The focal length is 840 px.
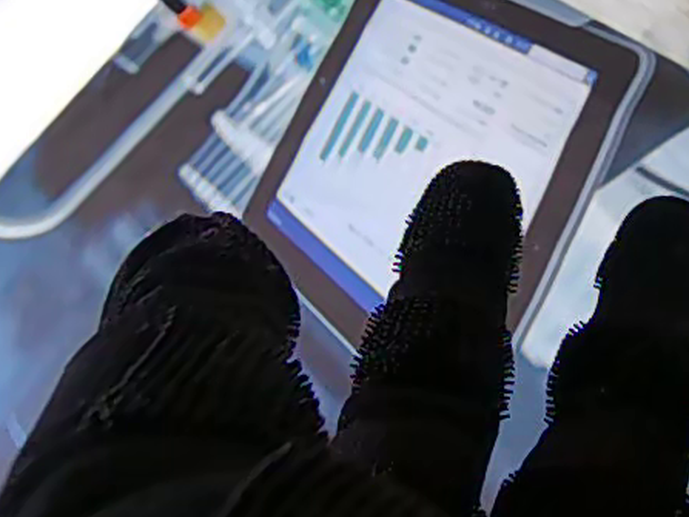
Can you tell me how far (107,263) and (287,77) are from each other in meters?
0.29

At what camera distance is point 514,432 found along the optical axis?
26.16 inches

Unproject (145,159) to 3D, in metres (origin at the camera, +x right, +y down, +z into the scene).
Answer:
(-0.223, -0.119, 1.065)

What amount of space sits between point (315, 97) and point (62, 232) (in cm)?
34.9

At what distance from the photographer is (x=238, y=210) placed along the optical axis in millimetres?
958

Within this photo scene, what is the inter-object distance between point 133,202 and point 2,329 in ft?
0.68

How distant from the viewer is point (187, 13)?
111.5cm

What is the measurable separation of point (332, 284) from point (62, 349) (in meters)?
0.34

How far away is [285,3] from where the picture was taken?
1038 millimetres

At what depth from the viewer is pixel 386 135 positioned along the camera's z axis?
0.88 metres

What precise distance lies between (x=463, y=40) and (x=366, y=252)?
9.65 inches

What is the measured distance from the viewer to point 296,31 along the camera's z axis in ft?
3.33

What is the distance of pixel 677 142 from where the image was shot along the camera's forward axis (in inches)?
26.51

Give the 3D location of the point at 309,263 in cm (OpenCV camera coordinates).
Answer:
(-3.0, 0.3, 87.4)

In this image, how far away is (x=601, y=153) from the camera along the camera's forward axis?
0.72m

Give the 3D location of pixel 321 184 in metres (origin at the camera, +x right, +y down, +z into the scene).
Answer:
(-0.019, -0.079, 0.905)

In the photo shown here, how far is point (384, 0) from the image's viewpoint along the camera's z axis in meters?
0.96
